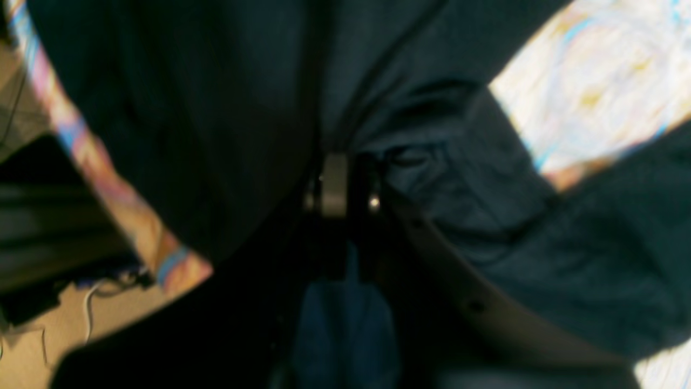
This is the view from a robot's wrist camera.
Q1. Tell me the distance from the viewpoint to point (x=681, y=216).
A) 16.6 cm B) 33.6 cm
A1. A

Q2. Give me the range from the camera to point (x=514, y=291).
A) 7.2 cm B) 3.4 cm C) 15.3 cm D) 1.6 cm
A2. C

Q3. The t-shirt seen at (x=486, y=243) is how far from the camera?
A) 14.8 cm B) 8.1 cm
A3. A

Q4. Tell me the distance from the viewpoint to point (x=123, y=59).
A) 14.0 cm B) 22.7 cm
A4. A

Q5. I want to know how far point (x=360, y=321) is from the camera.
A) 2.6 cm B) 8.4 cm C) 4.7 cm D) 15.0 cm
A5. D

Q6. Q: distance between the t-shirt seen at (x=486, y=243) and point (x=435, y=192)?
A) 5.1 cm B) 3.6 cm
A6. B

